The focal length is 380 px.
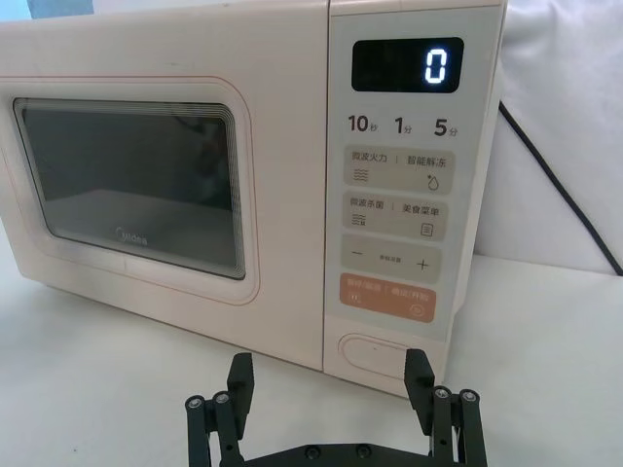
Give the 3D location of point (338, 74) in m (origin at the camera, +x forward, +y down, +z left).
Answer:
(0.195, -0.082, -0.014)

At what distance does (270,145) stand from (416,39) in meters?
0.096

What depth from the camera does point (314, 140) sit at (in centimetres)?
21.4

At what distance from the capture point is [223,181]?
0.839 feet

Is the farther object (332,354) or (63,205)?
(63,205)

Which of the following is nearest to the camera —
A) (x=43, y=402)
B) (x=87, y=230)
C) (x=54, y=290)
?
(x=43, y=402)

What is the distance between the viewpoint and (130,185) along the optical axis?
11.61 inches

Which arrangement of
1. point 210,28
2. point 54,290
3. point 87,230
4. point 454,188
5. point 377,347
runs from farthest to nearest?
point 54,290 > point 87,230 > point 377,347 > point 210,28 > point 454,188

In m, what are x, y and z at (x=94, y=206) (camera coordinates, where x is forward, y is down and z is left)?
(0.322, -0.025, 0.182)

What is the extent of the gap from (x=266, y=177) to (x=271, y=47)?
0.073m

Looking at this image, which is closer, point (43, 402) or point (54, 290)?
point (43, 402)

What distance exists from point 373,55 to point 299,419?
0.745 ft

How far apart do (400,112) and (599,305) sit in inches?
13.14

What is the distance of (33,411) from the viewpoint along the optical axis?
0.264m

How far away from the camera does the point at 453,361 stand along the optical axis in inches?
12.18

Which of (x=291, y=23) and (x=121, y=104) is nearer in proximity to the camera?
(x=291, y=23)

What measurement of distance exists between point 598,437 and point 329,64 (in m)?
0.283

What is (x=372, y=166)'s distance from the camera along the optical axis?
0.672ft

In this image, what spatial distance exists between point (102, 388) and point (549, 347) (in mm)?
360

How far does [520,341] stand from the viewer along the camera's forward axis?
0.331 metres

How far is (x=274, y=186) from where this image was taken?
0.236 m

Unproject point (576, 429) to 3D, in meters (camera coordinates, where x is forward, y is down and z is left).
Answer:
(0.249, 0.127, -0.174)

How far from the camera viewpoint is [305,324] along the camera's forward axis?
266mm
